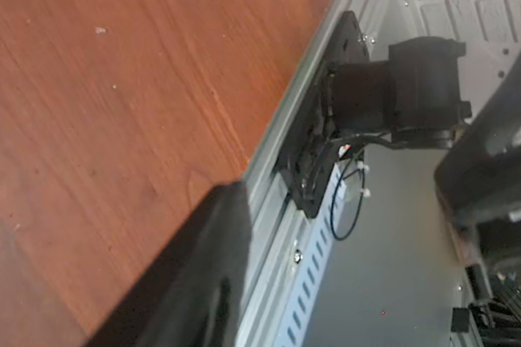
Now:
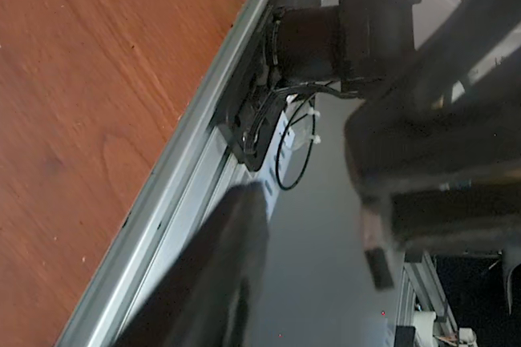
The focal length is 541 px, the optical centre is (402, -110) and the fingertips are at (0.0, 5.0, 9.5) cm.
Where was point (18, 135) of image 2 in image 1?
[125, 165]
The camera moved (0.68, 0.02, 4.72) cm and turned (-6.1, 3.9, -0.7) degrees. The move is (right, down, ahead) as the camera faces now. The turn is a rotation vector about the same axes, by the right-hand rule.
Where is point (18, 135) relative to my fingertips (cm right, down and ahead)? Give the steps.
Same point in image 1: (125, 165)
Lens distortion: small
Without the rotation = (125, 165) rotated by (6.1, -3.9, 0.7) degrees = (88, 101)
Parallax in x = 88 - 18 = 70 px
Pixels from centre = 88 - 402 = -314 px
Depth = (focal length * move right - pixels from centre * move ahead) / parallax = (541 * 0.68 - (-314) * 4.72) / 70 = (367.88 - (-1482.08)) / 70 = 1849.96 / 70 = 26.4 cm
Right of the camera ~ -18.8 cm
Down from the camera ~ 11.2 cm
Offset = (right, down, depth) - fingertips = (-18.8, 11.2, 26.4) - (0.0, 5.0, 9.5) = (-18.8, 6.2, 16.9) cm
Would the fingertips close on that exact spot? no
